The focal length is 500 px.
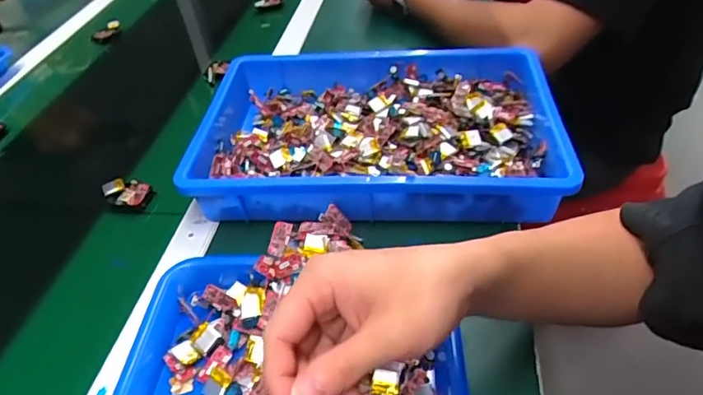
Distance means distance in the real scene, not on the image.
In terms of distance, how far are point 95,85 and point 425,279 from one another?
49.98 inches

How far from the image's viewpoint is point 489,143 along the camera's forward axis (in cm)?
52.5

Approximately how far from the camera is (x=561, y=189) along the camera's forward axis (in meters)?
0.433

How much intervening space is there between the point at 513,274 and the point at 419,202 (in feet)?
0.586

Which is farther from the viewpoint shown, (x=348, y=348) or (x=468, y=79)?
(x=468, y=79)

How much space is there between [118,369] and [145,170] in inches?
45.29

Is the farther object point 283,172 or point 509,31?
point 509,31

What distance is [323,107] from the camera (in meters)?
0.583

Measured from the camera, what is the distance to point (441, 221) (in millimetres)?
487

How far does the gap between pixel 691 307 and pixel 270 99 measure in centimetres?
47.3

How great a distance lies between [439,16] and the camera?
721mm

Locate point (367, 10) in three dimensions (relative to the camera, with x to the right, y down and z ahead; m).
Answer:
(0.030, -0.350, 0.938)

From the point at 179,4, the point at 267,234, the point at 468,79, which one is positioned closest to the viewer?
the point at 267,234

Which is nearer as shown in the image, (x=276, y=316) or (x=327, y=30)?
(x=276, y=316)

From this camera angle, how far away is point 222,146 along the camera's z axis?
1.791 ft

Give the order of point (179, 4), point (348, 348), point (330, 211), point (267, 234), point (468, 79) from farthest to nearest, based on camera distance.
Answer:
point (179, 4) > point (468, 79) > point (267, 234) > point (330, 211) > point (348, 348)

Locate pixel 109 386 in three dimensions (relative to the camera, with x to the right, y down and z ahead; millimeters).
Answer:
(-189, 147, 391)

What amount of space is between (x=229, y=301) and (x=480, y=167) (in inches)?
10.52

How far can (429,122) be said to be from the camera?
54.1cm

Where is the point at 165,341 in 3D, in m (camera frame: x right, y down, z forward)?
(-0.154, 0.119, 0.415)

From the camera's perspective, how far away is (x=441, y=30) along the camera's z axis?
29.18 inches

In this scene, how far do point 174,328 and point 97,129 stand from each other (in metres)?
1.070

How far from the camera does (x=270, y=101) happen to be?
61.5 centimetres
